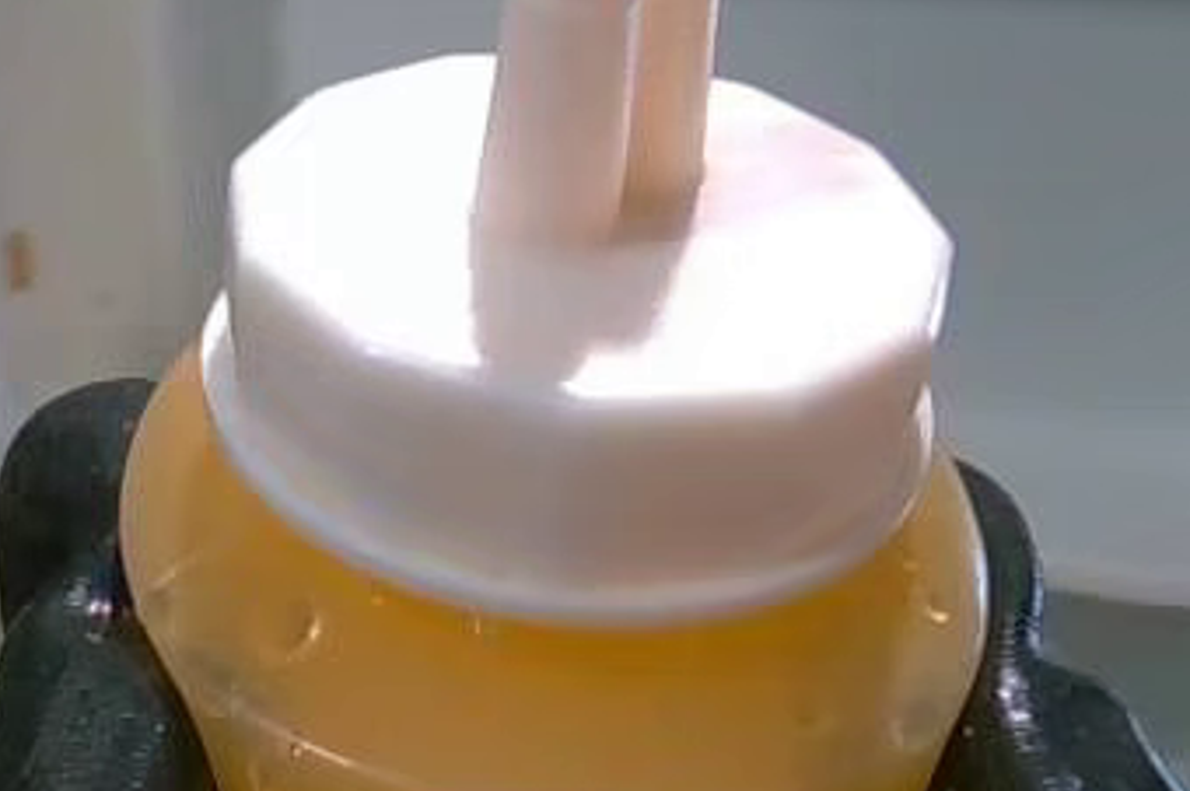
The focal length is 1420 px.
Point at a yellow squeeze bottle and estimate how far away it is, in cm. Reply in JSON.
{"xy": [554, 551], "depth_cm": 5.9}
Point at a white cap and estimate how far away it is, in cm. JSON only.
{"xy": [663, 428], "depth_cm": 5.7}
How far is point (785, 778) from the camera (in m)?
0.064
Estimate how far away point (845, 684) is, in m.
0.066
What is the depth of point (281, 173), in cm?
6.8
